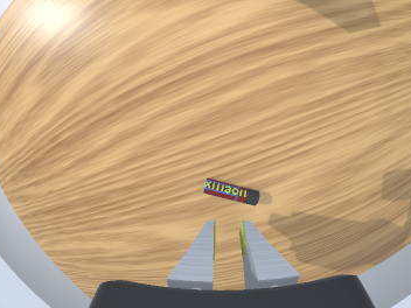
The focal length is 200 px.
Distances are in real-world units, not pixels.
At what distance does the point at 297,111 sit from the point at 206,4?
0.116 m

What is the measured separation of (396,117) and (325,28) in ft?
0.410

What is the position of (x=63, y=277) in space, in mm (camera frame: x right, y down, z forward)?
(-1589, 1408, 1611)

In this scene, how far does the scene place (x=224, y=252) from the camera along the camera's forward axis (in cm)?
22.1

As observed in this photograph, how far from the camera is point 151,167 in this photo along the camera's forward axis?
185mm

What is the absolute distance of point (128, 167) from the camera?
188mm

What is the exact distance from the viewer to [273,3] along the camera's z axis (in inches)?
4.88

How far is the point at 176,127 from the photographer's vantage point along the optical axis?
0.169m

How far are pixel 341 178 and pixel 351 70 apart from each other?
107 mm

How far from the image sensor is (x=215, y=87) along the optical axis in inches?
6.08

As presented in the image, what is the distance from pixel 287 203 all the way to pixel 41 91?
11.34 inches

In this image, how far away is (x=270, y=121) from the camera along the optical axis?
0.529ft

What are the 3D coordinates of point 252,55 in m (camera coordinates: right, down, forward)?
(0.037, -0.076, 0.143)

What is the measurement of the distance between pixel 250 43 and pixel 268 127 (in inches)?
2.78

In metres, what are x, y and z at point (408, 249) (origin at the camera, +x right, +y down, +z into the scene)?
(2.074, 1.047, 1.177)

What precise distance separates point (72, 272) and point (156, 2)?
44.8 centimetres

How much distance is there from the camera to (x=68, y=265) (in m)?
0.282

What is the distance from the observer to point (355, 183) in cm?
17.8
